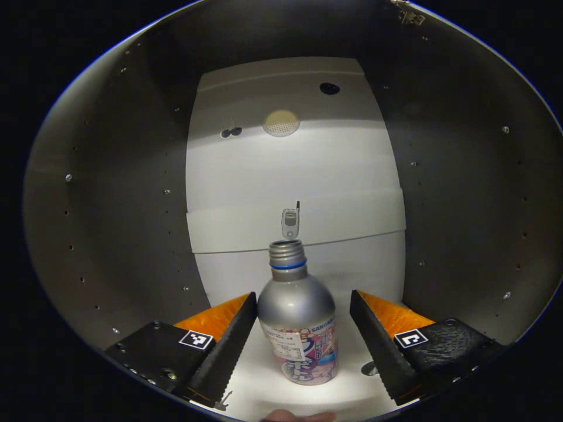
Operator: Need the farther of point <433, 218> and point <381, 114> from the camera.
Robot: Point <381, 114> is deeper.
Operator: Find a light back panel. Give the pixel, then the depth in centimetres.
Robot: <291, 170>, 24 centimeters
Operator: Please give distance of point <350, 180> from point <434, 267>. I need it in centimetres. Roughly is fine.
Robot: 16 centimeters
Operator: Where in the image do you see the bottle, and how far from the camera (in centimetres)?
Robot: <298, 319>, 11 centimeters
